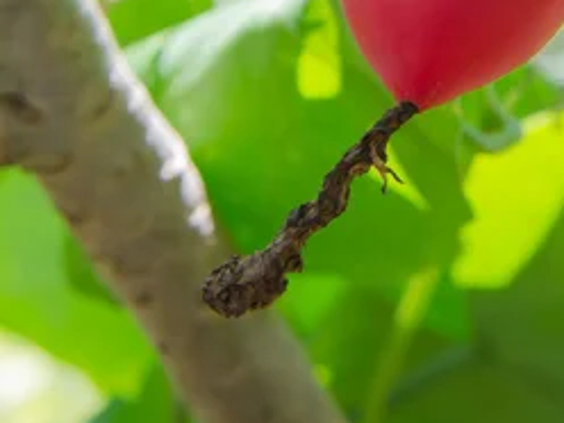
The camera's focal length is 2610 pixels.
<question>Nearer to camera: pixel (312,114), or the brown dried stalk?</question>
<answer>the brown dried stalk</answer>
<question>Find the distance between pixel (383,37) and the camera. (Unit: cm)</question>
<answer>23.5 centimetres</answer>
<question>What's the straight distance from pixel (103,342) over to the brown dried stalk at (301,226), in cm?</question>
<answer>16.4 centimetres</answer>
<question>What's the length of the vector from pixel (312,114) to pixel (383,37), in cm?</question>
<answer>7.6 centimetres</answer>
